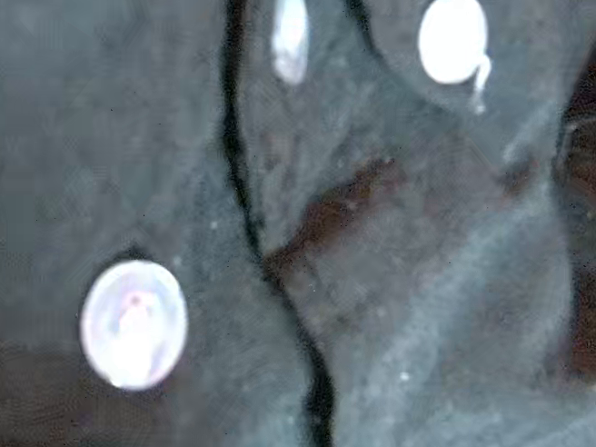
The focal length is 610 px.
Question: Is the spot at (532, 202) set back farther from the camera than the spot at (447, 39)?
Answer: yes

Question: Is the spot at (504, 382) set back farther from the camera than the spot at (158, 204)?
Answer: yes

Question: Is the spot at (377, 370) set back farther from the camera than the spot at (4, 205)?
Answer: yes

